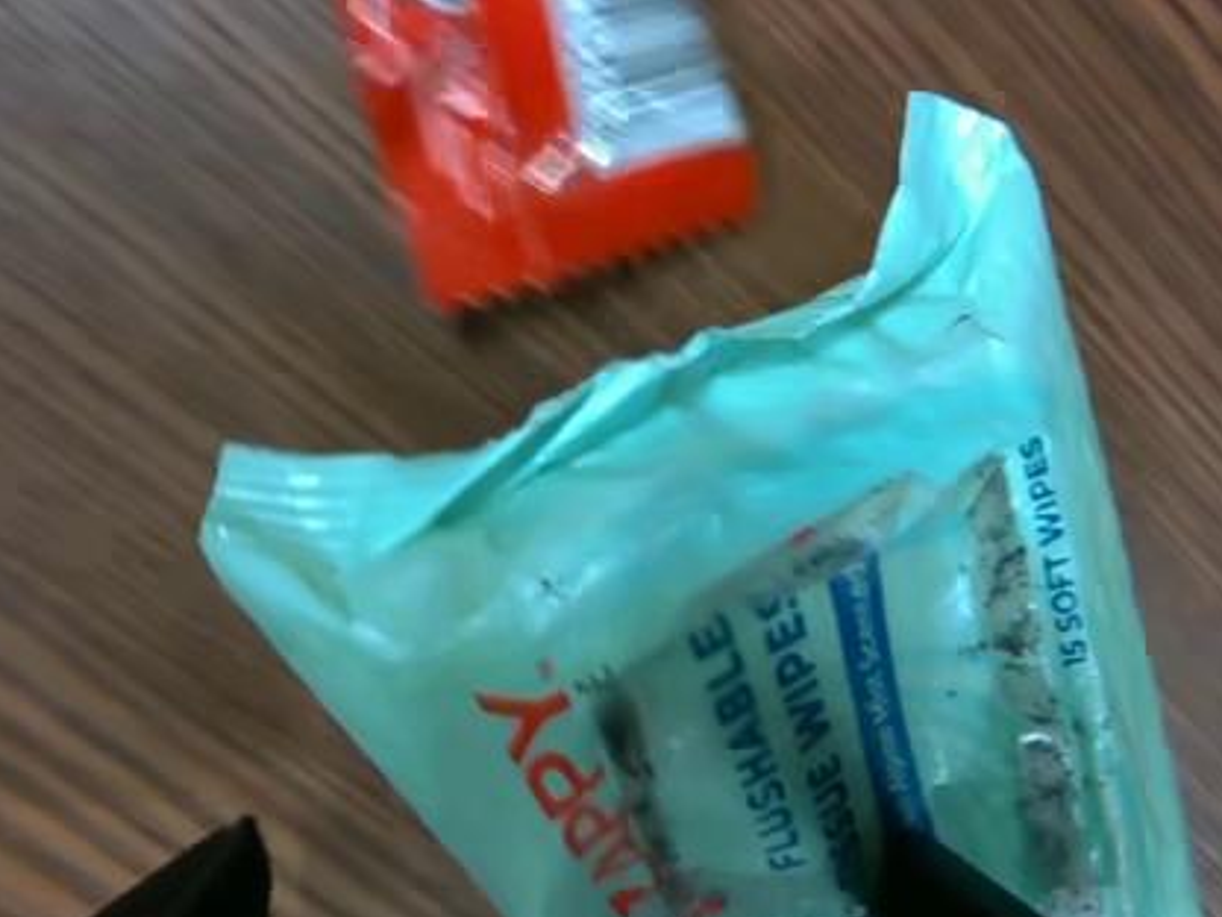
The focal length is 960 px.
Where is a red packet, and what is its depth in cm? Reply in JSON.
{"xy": [536, 130], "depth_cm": 8.5}
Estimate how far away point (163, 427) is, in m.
0.098
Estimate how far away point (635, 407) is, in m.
0.089
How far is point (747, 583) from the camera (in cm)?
8.2
